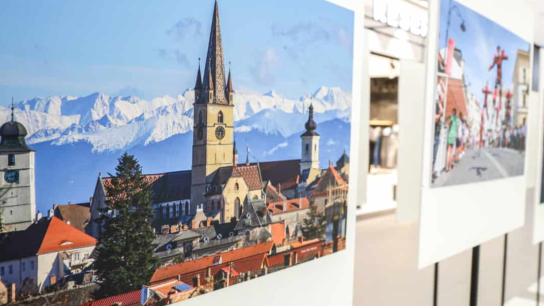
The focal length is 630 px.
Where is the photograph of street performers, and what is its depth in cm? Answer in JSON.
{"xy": [479, 98], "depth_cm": 198.4}
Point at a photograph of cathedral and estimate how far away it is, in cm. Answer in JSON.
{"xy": [72, 122], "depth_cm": 100.6}
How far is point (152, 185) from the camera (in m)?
1.106
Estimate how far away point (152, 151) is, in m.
1.105
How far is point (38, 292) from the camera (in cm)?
97.8
